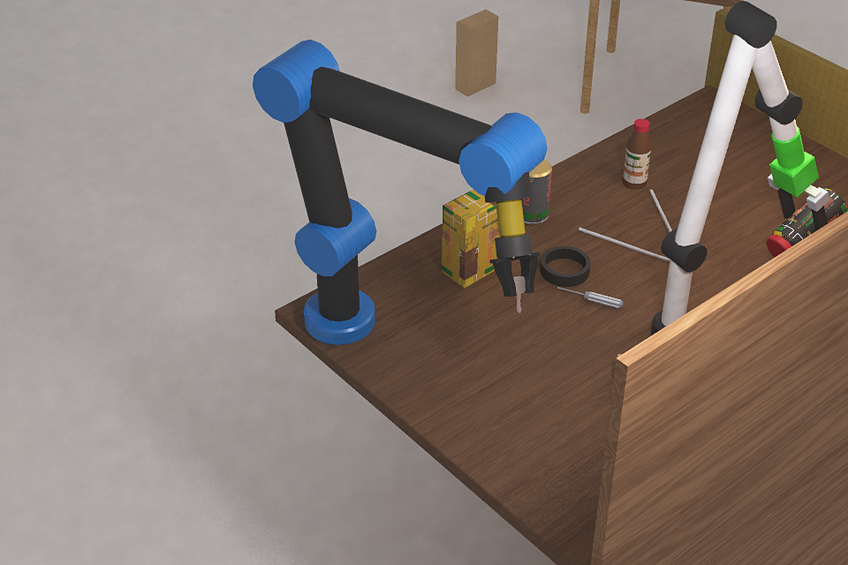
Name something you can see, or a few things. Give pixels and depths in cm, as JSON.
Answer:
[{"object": "box", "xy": [469, 237], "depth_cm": 250.3}]

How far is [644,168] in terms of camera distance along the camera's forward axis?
2.78m

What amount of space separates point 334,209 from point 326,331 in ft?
0.80

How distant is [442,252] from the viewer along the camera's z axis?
2577mm

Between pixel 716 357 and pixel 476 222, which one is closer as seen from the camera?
pixel 716 357

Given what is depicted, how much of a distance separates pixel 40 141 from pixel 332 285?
2.04 metres

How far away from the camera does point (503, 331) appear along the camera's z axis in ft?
8.14

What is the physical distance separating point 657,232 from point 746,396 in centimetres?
71.7

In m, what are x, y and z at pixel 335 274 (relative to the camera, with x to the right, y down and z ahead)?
(-0.152, -0.013, 2.379)

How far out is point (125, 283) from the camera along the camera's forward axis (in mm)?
3627

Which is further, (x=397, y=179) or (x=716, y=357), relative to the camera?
(x=397, y=179)

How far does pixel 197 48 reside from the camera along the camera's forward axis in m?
4.55

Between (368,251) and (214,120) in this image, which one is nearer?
(368,251)

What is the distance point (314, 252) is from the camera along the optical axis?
92.20 inches

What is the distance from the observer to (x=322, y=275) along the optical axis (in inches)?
93.10

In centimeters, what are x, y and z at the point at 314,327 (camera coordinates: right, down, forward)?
(-19.2, 8.0, 244.2)

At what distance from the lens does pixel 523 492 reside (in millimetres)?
2190

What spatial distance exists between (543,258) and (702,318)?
0.81 m
